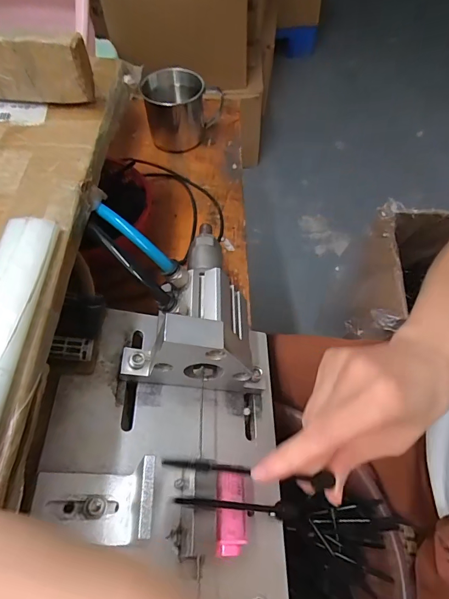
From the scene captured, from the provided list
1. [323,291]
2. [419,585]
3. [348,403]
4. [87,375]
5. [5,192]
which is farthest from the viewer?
[323,291]

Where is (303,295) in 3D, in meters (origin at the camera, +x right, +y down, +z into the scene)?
(0.322, -0.017, 1.568)

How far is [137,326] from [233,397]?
0.09 m

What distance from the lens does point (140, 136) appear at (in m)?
0.50

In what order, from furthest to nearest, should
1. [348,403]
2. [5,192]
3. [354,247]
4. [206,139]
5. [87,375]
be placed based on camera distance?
[354,247]
[206,139]
[87,375]
[5,192]
[348,403]

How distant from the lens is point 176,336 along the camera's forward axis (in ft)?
0.76

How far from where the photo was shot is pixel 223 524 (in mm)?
225

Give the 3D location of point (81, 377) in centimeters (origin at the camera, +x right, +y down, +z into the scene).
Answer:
(-9.9, 5.4, 26.6)

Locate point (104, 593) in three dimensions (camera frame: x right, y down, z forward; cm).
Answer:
(-2.8, 7.0, 9.1)

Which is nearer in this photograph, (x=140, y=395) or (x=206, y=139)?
(x=140, y=395)

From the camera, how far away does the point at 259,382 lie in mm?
294

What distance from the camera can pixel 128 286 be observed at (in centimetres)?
36.4

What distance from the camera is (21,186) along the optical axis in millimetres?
241

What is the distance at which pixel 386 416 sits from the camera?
0.20m

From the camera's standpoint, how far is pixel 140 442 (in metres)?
0.26

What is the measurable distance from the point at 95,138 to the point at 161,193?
180 millimetres

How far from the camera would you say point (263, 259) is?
58.58 inches

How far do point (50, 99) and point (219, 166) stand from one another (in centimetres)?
23.3

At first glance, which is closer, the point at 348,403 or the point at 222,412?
the point at 348,403

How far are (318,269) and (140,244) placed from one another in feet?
4.38

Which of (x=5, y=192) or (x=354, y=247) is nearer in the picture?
(x=5, y=192)

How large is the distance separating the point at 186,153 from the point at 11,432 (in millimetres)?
407

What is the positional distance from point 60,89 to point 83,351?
188 mm
